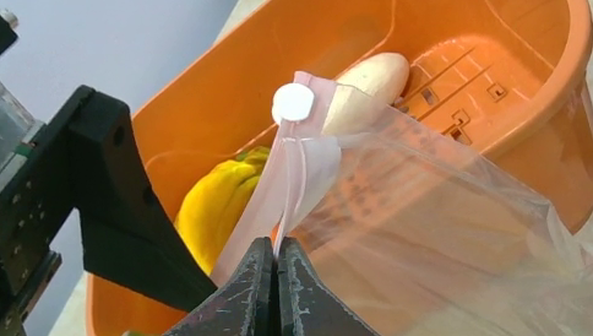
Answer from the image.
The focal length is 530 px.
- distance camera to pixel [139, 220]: 19.7 cm
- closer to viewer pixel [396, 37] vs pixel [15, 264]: pixel [15, 264]
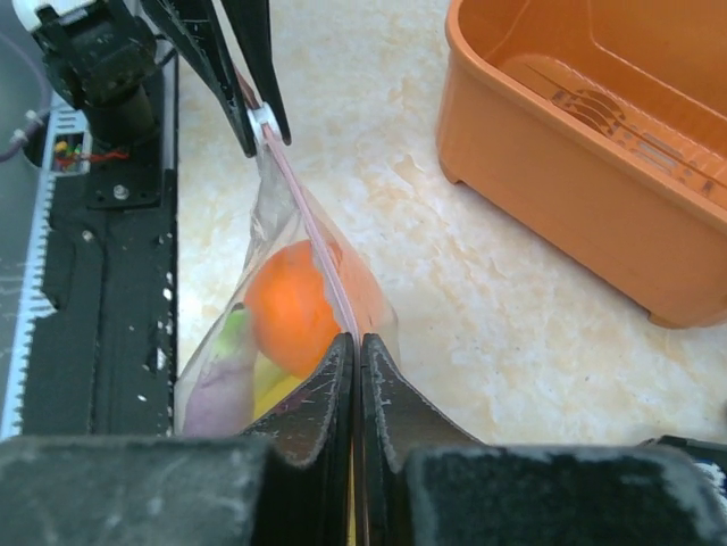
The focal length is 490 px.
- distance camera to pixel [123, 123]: 48.6 cm
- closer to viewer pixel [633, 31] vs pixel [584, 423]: pixel [584, 423]
